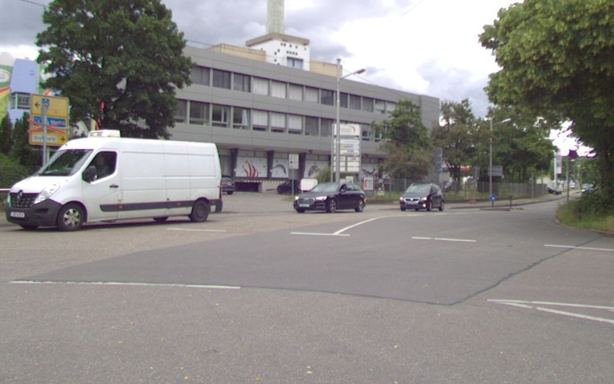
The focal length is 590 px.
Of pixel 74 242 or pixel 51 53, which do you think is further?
pixel 51 53

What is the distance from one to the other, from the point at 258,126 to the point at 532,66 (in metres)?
41.7

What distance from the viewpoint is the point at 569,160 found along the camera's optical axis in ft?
84.8

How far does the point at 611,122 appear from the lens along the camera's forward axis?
22.3 metres

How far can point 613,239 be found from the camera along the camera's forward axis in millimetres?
16412

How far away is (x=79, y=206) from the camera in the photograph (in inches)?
566

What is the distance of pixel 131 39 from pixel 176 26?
6.79 ft

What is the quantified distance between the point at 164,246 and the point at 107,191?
4.10 m

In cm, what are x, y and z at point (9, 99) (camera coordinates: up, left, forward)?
(535, 1768, 3436)

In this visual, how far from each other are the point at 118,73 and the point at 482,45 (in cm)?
1703

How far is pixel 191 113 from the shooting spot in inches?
2142

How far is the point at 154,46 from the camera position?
86.2ft

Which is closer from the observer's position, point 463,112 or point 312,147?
point 463,112

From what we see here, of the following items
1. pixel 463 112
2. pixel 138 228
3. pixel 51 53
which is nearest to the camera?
pixel 138 228

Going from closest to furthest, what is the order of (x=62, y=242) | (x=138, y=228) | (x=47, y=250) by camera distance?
(x=47, y=250) < (x=62, y=242) < (x=138, y=228)

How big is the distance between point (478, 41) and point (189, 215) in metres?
18.0

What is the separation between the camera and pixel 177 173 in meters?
16.9

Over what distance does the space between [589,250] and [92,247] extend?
1016cm

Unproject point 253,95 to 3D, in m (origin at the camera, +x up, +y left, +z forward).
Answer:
(9.13, 5.20, 56.53)

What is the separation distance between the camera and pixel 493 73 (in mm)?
26418

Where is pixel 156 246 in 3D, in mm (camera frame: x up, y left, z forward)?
(-1025, 2954, 11607)

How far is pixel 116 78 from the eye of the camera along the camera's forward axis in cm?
2422

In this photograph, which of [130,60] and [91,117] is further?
[91,117]
